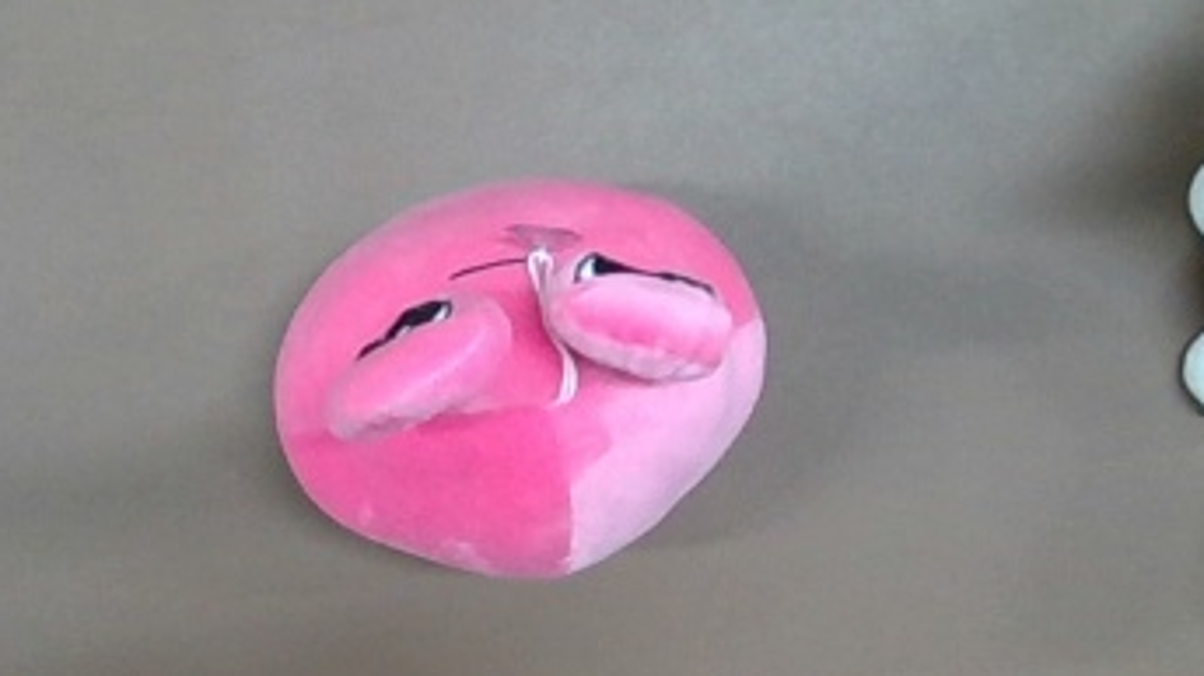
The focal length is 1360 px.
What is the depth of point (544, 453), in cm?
45.9
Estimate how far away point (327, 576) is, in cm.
61.7
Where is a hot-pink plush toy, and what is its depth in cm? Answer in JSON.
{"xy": [523, 366], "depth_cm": 44.2}
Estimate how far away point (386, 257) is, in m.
0.491
